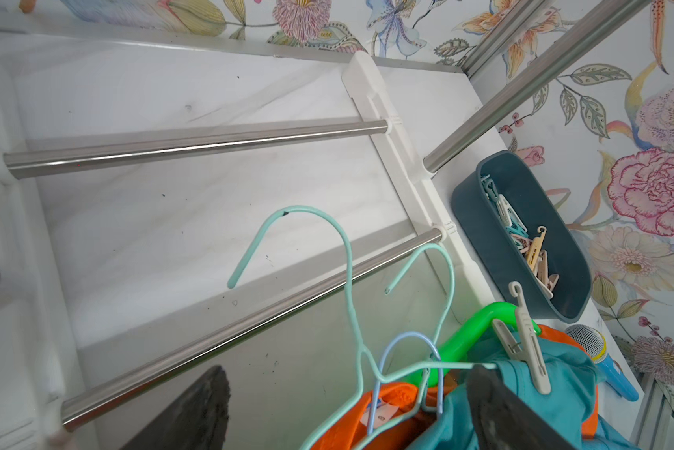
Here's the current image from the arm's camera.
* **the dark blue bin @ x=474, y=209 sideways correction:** 182 millimetres to the right
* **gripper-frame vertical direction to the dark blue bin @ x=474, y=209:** down
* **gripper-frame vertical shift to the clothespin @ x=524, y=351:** 82 millimetres down
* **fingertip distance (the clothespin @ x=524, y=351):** 178 millimetres
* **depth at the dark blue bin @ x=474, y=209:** 383 millimetres
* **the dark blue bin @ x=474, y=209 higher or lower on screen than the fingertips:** higher
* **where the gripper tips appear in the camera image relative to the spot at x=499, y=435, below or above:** above
